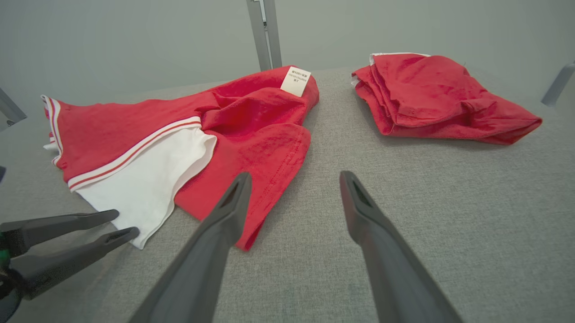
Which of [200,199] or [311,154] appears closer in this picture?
[200,199]

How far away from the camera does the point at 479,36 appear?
27.35 inches

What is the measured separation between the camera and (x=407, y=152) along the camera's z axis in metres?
0.24

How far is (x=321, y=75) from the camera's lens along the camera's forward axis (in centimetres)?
42.2

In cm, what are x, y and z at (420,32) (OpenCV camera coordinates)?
(42.5, -40.8, 68.8)

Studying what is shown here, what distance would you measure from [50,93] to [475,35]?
1503 mm

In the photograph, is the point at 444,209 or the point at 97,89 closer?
the point at 444,209

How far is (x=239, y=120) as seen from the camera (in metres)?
0.27

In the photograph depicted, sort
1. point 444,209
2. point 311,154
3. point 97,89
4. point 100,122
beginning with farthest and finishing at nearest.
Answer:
point 97,89 → point 100,122 → point 311,154 → point 444,209

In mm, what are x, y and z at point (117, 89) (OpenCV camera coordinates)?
(-606, -258, 776)

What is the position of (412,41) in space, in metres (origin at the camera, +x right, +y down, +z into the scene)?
(0.407, -0.388, 0.705)

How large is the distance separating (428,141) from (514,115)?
8.0 centimetres

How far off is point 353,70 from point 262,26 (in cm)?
39.1

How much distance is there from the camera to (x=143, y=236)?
0.20 m

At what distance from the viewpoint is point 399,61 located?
30.1 cm

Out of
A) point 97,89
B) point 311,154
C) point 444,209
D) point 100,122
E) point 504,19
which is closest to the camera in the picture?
point 444,209

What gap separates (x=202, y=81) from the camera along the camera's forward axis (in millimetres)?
771

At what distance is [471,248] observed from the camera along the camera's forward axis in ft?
0.56

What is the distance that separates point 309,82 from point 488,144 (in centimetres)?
21.3

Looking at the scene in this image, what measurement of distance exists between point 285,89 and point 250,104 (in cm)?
4.3

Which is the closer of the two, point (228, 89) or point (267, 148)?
point (267, 148)

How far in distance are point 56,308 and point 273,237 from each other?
0.640ft

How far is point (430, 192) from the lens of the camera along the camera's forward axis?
20.6 cm
